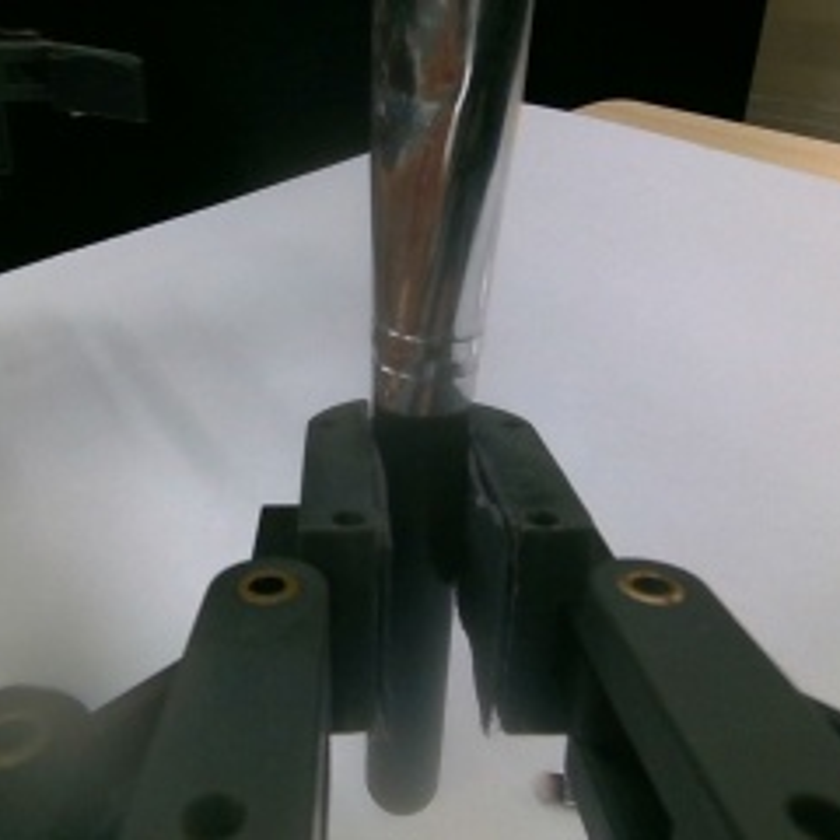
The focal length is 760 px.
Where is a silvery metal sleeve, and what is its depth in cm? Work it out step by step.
Pixel: (446, 43)
Endpoints: (373, 203), (499, 209)
Apparent size = √((499 - 373)² + (209 - 203)²) = 126 px
Physical size ≈ 1.2 cm
Depth = focal length × physical size / apparent size = 760 × 1.2 / 126 = 7.2 cm
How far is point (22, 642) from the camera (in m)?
0.24
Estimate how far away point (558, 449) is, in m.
0.27
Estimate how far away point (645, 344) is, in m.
0.31
